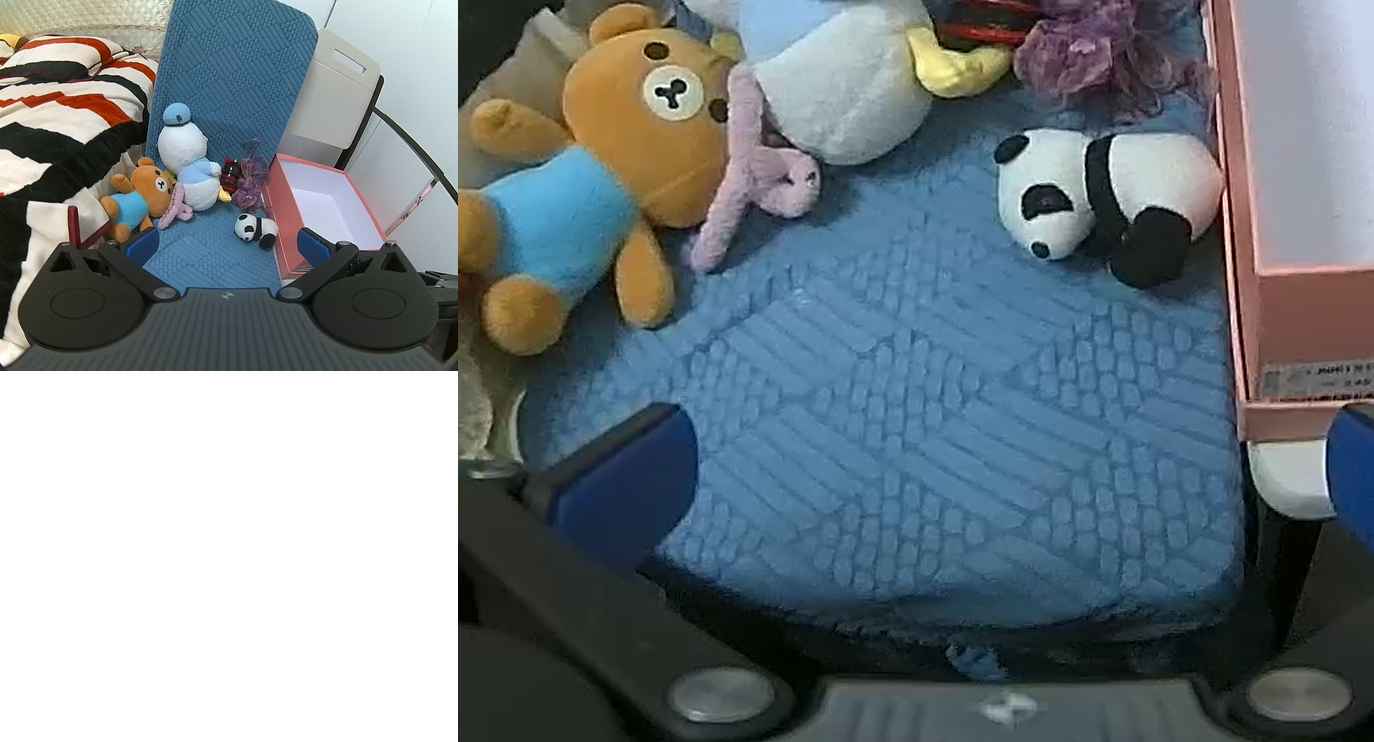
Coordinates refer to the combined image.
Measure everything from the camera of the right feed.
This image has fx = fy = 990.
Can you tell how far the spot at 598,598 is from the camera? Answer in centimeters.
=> It's 7.6 centimeters away.
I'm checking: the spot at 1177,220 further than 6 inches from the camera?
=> Yes.
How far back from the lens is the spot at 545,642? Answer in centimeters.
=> 7.3 centimeters from the camera.
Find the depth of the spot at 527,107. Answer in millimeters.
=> It's 467 millimeters away.
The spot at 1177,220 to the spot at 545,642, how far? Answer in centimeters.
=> I get 31.4 centimeters.
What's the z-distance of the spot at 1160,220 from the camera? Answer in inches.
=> Depth: 13.8 inches.
